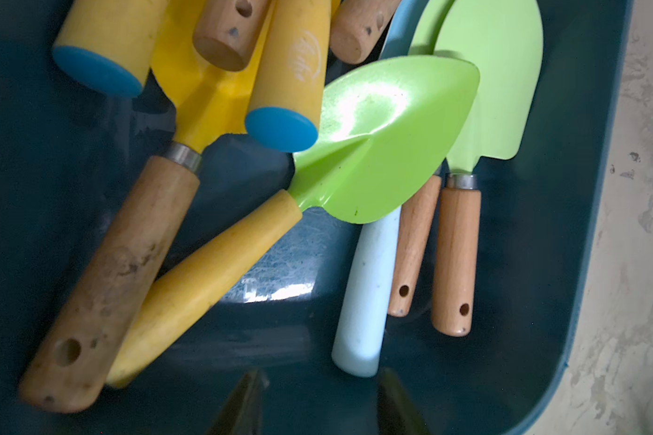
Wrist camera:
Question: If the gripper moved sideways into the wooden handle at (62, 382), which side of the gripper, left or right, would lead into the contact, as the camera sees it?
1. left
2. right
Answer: 1

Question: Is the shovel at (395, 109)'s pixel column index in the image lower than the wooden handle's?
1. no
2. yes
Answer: 1

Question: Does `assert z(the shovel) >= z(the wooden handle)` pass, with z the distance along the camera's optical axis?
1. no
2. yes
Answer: 2

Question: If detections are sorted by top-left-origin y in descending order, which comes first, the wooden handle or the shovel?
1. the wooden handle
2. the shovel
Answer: 1

